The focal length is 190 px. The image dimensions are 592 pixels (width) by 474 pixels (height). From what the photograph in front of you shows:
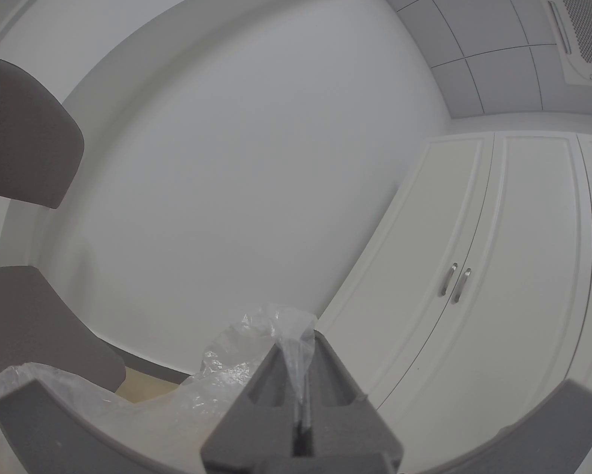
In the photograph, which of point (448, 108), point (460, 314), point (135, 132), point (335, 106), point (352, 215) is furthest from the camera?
point (448, 108)

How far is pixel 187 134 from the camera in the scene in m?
0.57

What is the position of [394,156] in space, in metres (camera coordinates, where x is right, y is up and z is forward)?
(0.621, 0.503, 1.072)

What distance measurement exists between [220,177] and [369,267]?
2.175 ft

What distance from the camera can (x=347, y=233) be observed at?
1003 mm

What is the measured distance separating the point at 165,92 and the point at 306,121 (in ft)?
1.88

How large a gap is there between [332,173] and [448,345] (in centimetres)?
80.6

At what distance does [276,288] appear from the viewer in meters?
0.87

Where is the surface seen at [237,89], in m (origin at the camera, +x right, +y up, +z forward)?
(-0.227, 0.562, 0.609)

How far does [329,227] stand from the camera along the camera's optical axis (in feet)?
3.08

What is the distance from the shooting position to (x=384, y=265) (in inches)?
26.84

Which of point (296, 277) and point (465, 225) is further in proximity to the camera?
point (296, 277)

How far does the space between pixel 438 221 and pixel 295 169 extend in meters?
0.60

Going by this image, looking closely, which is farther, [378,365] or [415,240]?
[415,240]

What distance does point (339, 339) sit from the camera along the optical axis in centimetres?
64.2

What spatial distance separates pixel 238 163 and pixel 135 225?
0.44m

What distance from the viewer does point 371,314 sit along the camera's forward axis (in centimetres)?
61.2

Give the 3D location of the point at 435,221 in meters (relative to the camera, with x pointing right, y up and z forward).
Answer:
(0.507, 0.056, 0.607)

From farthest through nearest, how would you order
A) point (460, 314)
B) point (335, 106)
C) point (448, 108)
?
point (448, 108) → point (335, 106) → point (460, 314)

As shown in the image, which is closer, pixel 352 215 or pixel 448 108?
pixel 352 215

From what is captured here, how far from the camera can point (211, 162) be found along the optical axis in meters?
0.64

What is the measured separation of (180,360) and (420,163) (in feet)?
4.79

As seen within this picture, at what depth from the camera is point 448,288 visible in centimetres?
46.5
